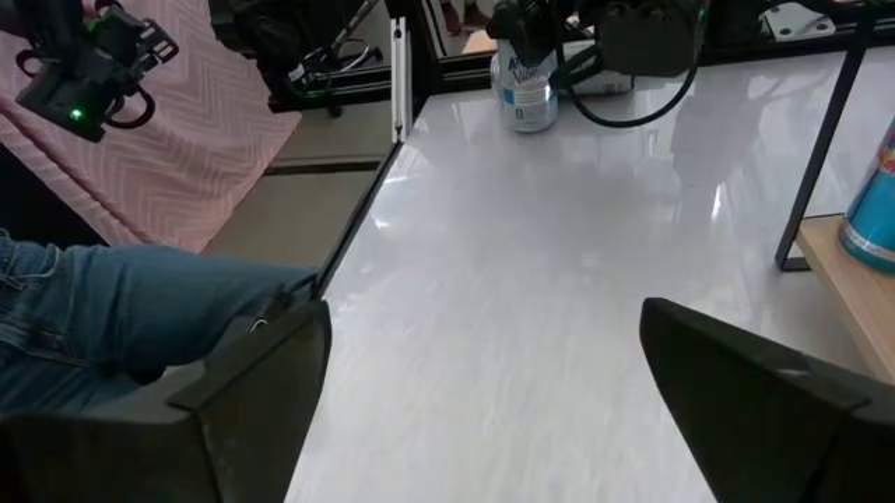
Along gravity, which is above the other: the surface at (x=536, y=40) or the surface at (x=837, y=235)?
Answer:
the surface at (x=536, y=40)
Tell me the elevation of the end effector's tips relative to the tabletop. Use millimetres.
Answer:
~201 millimetres
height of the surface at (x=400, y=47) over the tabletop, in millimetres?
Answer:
~84 millimetres
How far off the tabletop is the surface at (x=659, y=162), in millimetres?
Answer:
~0 millimetres
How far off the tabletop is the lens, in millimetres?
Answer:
~292 millimetres
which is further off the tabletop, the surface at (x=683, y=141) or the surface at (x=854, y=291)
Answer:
the surface at (x=854, y=291)
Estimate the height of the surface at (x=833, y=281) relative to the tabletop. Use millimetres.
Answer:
~45 millimetres
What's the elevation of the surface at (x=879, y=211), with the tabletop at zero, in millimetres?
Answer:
~83 millimetres
